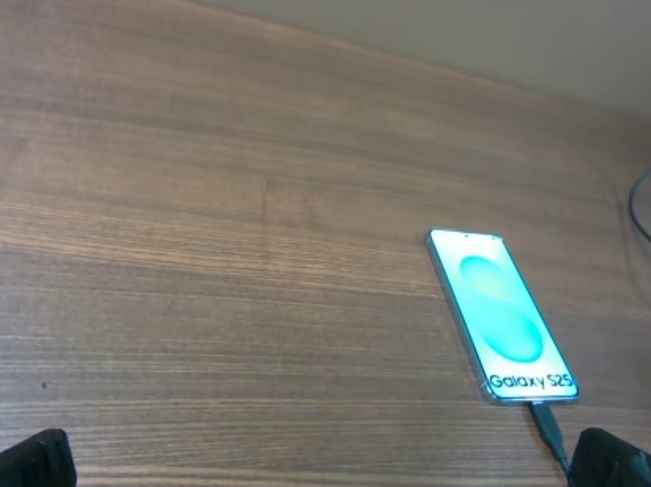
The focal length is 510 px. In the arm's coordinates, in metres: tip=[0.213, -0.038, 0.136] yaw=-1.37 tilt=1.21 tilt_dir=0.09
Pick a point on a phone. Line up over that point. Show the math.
Phone: pixel (522, 371)
Where the gripper would land: below the image
Error right in the image ≈ 0.178 m
Error up in the image ≈ 0.137 m
Image right, in the arm's axes = (cos(yaw), sin(yaw)) = (cos(-1.37), sin(-1.37)) = (0.199, -0.980)
Image up, in the arm's axes = (-sin(yaw), cos(yaw)) = (0.980, 0.199)
Move = error right × image right + error up × image up = 0.178 × (0.199, -0.980) + 0.137 × (0.980, 0.199) = (0.170, -0.147) m
Target = tip + move = (0.213, -0.038) + (0.170, -0.147) = (0.383, -0.185) m
Distance to move = √(0.170² + (-0.147)²) = 0.225 m
Lined up to begin with (within 0.02 m)? 0.225 ≥ 0.02, so no
